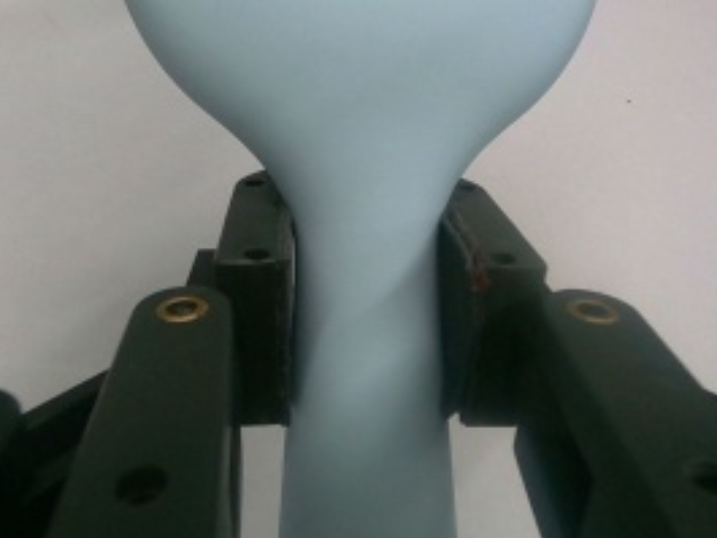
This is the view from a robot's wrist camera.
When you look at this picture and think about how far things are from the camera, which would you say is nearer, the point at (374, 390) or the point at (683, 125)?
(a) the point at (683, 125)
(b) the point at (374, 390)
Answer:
b
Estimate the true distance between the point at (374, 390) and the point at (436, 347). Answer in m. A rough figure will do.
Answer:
0.01 metres
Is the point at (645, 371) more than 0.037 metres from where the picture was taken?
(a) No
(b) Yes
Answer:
b
